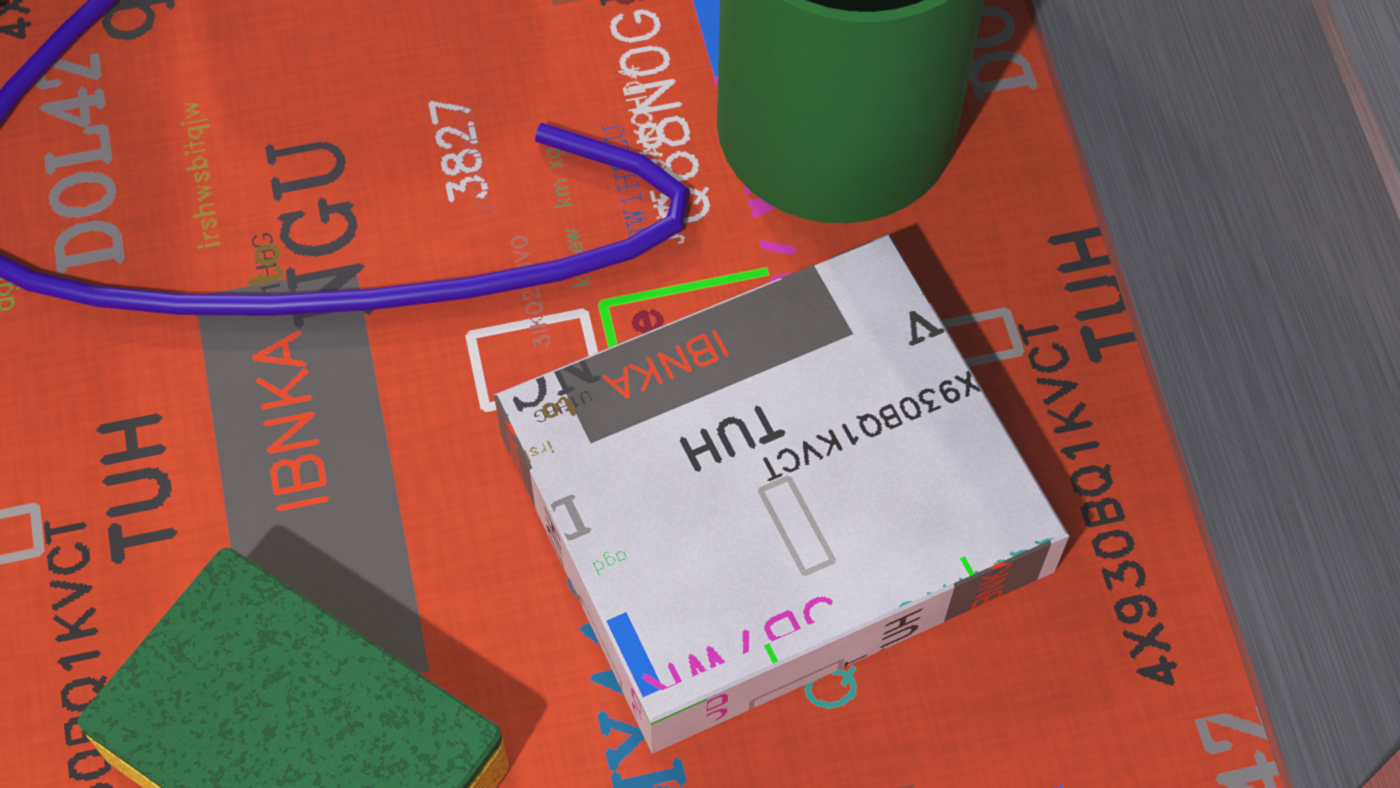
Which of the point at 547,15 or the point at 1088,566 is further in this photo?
the point at 547,15

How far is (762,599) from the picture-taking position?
52.1 centimetres

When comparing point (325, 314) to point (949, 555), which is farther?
point (325, 314)

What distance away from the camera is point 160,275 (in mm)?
591

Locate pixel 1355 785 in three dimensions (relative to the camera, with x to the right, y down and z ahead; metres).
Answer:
(0.160, 0.096, 0.521)

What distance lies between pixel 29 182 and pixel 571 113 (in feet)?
0.509

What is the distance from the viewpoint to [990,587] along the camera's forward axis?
53.8 centimetres

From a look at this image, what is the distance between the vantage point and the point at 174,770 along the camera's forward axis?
1.630ft

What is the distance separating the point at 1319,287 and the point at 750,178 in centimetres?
16.0

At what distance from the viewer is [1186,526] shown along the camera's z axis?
55.9 cm

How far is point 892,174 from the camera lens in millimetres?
583

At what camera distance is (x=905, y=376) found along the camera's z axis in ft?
1.804

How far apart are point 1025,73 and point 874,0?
0.165 ft

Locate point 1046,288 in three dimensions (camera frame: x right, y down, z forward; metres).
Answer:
(0.096, -0.029, 0.591)

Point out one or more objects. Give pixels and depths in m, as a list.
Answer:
- box [776,489]: 0.535 m

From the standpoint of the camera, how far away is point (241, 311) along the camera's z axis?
1.908 ft

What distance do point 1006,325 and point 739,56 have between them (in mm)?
105

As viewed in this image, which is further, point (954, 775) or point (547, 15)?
point (547, 15)
